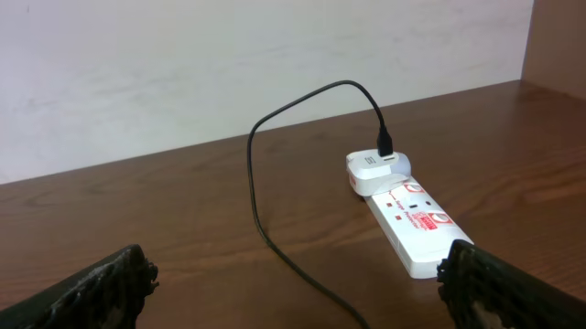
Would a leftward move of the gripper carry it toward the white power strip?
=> No
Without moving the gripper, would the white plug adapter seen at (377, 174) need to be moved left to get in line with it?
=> Yes
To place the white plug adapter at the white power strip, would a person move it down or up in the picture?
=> Down
